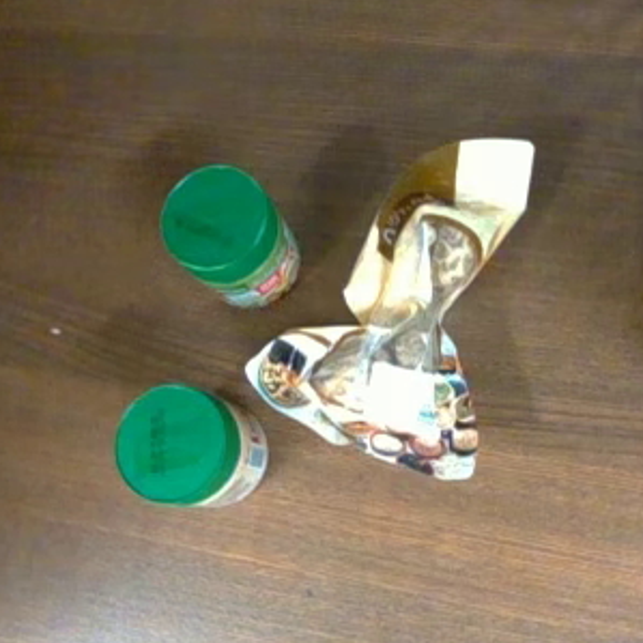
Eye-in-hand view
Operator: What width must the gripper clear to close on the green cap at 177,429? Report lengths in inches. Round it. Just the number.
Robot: 3
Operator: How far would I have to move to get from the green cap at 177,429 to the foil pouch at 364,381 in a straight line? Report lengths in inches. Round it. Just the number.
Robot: 4
